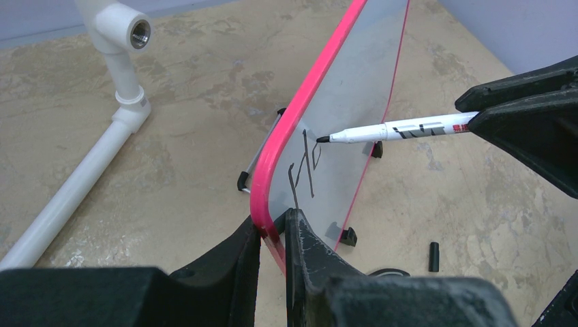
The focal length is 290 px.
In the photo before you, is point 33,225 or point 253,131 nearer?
point 33,225

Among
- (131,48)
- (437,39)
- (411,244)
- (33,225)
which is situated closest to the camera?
(131,48)

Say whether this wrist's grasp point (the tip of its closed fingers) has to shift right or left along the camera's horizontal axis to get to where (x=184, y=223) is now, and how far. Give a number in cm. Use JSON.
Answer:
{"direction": "left", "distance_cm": 12.6}

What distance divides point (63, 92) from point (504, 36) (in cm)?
87.3

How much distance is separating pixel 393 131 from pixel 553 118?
6.9 centimetres

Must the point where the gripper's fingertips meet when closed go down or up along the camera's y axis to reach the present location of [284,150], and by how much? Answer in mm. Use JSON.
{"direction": "up", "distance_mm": 30}

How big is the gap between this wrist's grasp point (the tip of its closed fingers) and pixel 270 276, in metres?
0.23

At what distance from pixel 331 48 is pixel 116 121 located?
332 mm

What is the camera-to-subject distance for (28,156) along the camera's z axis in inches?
13.94

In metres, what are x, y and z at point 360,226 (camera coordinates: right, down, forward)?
(0.093, 0.084, 0.405)

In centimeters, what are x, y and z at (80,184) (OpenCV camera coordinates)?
(-24.2, 2.1, 32.9)

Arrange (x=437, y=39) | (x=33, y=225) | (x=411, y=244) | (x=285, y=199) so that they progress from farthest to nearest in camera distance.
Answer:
(x=437, y=39) > (x=411, y=244) > (x=33, y=225) > (x=285, y=199)

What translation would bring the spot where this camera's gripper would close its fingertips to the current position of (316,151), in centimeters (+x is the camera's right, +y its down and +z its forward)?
(2.1, -3.2, 1.1)

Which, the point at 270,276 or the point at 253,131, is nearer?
the point at 270,276

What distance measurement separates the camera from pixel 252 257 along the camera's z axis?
3.82 inches

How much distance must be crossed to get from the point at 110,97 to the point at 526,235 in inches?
26.03

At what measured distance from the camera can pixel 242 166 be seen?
1.336 feet

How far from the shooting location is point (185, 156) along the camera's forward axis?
1.301 ft

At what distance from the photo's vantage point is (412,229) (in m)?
0.42

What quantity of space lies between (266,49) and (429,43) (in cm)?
36.1

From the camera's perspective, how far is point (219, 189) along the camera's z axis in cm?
38.6

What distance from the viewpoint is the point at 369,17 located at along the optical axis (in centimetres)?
18.6

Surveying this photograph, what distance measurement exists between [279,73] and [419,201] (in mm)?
306

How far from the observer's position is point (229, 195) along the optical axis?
386 millimetres

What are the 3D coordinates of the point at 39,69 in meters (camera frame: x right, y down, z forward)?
(-0.357, -0.136, 0.408)

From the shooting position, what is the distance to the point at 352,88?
0.638ft

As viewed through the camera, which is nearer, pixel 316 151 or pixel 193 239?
pixel 316 151
